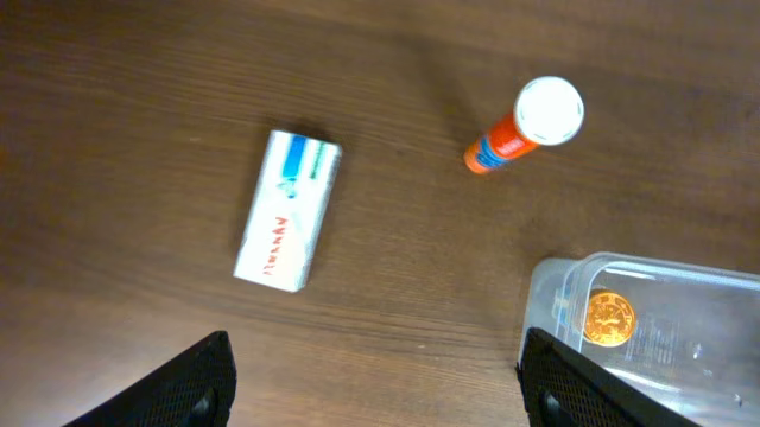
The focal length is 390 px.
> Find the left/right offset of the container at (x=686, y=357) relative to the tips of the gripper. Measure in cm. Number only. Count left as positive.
-26.1
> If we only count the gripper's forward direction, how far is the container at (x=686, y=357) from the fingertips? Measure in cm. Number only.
16.8
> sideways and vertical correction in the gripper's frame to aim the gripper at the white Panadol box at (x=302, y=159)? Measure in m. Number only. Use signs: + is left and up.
[+0.063, -0.024]
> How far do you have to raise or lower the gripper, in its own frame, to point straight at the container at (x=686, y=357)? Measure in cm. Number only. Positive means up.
-18.1
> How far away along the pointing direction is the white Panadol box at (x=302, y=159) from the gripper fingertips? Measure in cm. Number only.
22.5
